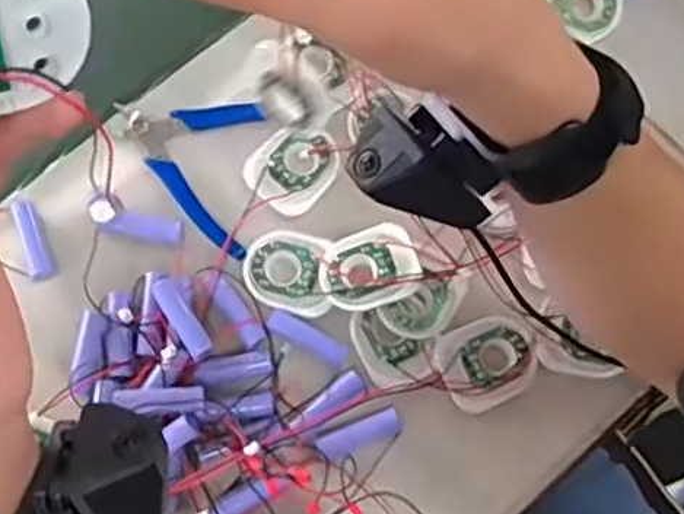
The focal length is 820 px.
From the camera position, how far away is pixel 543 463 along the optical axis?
0.477m

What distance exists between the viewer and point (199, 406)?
443mm

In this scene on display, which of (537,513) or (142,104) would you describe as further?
(537,513)

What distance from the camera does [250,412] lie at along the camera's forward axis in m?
0.466

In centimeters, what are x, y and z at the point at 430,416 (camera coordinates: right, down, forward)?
(5.1, 9.3, 47.4)

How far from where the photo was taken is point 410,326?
478 mm

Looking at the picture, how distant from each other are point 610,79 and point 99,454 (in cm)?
21.1

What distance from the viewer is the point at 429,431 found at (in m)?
0.474

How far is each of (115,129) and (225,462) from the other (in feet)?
0.728

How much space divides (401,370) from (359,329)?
34 millimetres

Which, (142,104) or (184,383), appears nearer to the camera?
(184,383)

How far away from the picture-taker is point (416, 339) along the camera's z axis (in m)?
0.477

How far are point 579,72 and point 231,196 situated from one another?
0.273 m

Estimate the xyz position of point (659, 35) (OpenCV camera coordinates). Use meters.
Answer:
(0.217, -0.150, 0.568)

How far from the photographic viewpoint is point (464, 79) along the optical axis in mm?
246

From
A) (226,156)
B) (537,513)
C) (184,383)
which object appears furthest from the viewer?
(537,513)

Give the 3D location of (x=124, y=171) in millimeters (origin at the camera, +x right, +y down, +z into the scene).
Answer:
(-134, -52, 501)

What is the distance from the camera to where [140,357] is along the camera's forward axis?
47.4 cm

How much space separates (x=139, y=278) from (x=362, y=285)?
0.437ft

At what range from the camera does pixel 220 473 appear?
454 millimetres

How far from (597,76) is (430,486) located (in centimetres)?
27.1

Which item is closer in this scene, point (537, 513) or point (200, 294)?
point (200, 294)

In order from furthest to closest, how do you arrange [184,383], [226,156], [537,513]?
[537,513], [226,156], [184,383]
